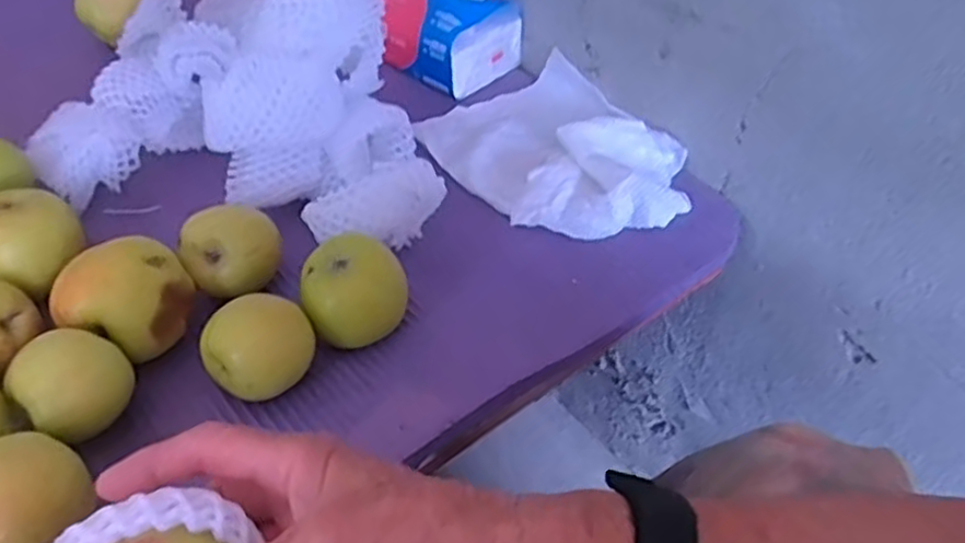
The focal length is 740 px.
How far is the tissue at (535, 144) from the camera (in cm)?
57.4
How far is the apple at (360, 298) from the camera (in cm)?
44.6
